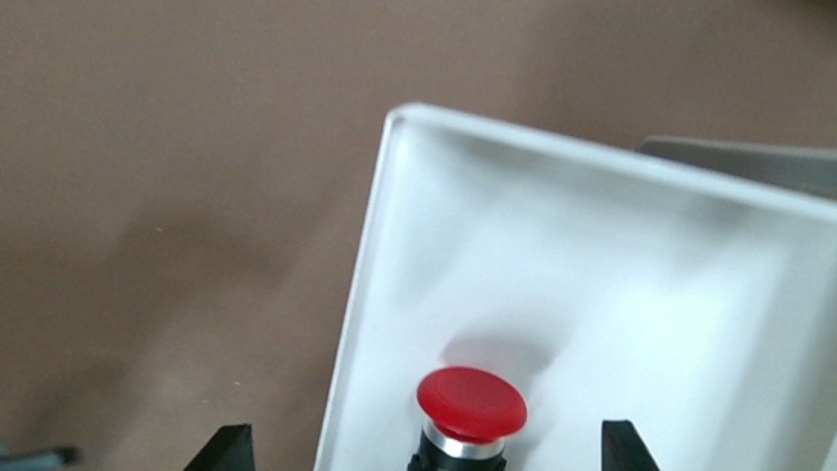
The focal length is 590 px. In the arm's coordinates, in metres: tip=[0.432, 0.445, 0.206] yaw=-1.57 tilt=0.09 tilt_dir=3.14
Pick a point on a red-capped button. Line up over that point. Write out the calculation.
Red-capped button: pixel (471, 406)
Spot straight below the gripper: (434, 353)
Gap right in the picture ≈ 0.012 m
Gap up in the picture ≈ -0.008 m
Picture right, in the arm's axes = (cos(yaw), sin(yaw)) = (cos(-1.57), sin(-1.57)) = (0.001, -1.000)
Picture up, in the arm's axes = (-sin(yaw), cos(yaw)) = (1.000, 0.001)
Move = gap right × picture right + gap up × picture up = 0.012 × (0.001, -1.000) + (-0.008) × (1.000, 0.001) = (-0.008, -0.012) m
New position = tip + move = (0.432, 0.445) + (-0.008, -0.012) = (0.424, 0.433) m
Distance to move = √((-0.008)² + (-0.012)²) = 0.014 m
Lined up before the move (within 0.02 m)? 0.014 < 0.02, so yes
